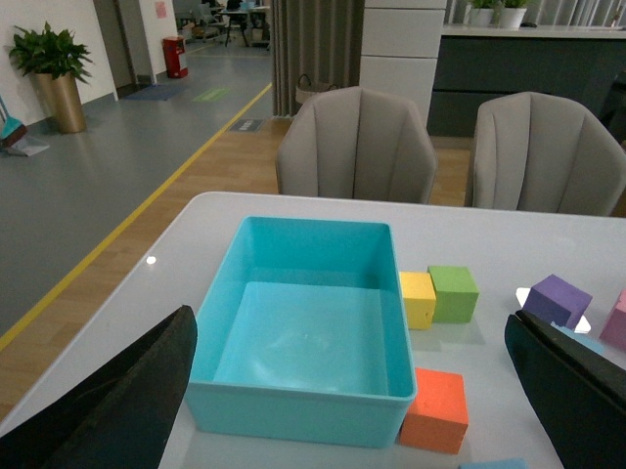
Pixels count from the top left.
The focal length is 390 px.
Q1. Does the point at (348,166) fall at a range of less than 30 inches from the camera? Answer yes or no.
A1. no

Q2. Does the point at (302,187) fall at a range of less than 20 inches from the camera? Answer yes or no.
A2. no

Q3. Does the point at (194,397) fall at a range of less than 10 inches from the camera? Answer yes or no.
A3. no

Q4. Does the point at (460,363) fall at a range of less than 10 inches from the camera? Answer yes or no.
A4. no

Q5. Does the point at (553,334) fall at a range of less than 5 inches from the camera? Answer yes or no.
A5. yes

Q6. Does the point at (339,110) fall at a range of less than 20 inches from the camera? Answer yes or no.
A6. no

